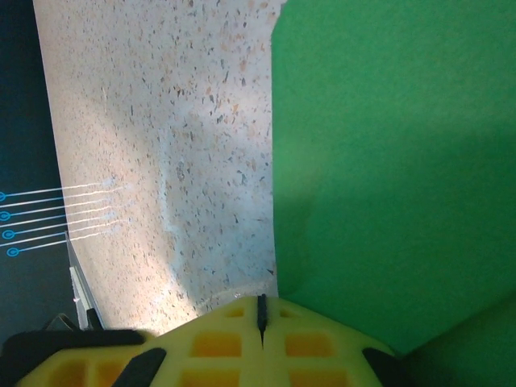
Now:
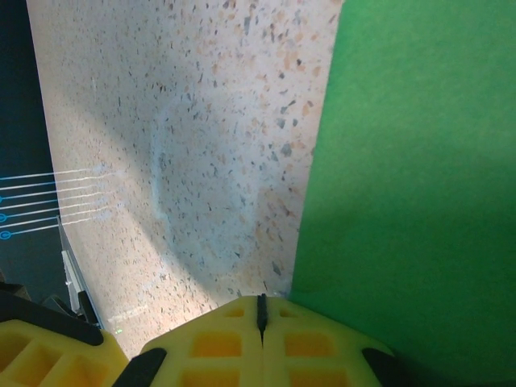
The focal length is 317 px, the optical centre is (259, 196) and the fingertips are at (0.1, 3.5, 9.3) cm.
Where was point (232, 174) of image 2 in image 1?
[264, 181]
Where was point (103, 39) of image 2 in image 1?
[114, 46]
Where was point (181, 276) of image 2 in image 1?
[201, 294]
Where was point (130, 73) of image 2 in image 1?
[143, 80]
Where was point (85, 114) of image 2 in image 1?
[95, 127]
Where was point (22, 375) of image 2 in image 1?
out of view
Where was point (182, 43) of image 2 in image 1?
[204, 41]
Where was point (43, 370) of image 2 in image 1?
out of view
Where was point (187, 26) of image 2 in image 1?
[210, 21]
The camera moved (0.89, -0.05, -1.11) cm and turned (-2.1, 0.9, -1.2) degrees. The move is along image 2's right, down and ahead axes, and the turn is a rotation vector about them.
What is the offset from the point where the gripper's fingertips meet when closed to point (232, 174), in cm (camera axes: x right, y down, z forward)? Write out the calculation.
In image 1: (264, 181)
Lens distortion: small
Corrected for the turn = (264, 181) rotated by (2.1, -0.9, 1.2) degrees = (259, 169)
Shift in x = 259 − 232 = 27 px
Pixels from centre = 259 − 259 = 0 px
Depth = (focal length × move right − pixels from centre × move ahead) ÷ shift = (317 × 0.89 − 0 × (-1.11)) ÷ 27 = (282.13 − 0) ÷ 27 = 282.13 ÷ 27 = 10.4 cm
Right of the camera = (x − centre x) × depth ÷ focal length = (232 − 259) × 10.4 ÷ 317 = -0.9 cm
Down from the camera = (y − centre y) × depth ÷ focal length = (174 − 196) × 10.4 ÷ 317 = -0.7 cm
From the fingertips = (right, down, depth) − fingertips = (-0.9, -0.7, 10.4) − (0.1, 3.5, 9.3) = (-1.0, -4.2, 1.1) cm
Between the fingers? no
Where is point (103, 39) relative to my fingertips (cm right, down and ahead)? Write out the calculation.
In image 1: (114, 46)
Lens distortion: small, but the shift is too small to rely on once the turn is undone
Depth by eye ≈ 18.7 cm
Right of the camera ≈ -9.3 cm
Down from the camera ≈ -9.4 cm
From the fingertips = (right, down, depth) − fingertips = (-9.3, -9.4, 18.7) − (0.1, 3.5, 9.3) = (-9.4, -12.9, 9.4) cm
Between the fingers? no
